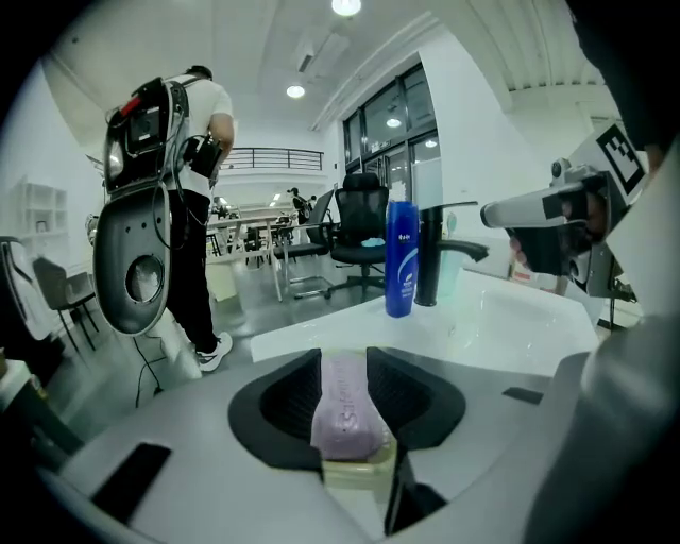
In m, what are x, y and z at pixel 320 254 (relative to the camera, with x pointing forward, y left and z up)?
(1.473, 0.200, 0.149)

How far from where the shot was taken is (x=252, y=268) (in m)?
2.777

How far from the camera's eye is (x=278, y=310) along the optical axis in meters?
1.240

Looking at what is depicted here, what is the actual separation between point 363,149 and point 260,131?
3.438m

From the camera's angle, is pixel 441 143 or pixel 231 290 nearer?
pixel 231 290

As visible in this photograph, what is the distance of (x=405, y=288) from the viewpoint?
22.7cm

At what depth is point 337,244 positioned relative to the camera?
1461 millimetres

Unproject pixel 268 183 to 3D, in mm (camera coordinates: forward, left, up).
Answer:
(4547, 2378, 2825)

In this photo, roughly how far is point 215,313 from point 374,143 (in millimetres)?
4822

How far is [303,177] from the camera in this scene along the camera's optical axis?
4977 millimetres

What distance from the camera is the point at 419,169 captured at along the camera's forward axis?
2789mm

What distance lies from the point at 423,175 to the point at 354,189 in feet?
7.655

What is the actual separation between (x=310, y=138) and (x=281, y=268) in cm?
518.0

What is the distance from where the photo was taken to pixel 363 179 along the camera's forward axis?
1.369 metres

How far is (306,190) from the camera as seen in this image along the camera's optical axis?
19.096ft

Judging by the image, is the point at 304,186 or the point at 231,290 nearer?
the point at 231,290

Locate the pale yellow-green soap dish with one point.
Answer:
(360, 471)

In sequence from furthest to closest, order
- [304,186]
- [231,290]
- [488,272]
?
[304,186]
[488,272]
[231,290]
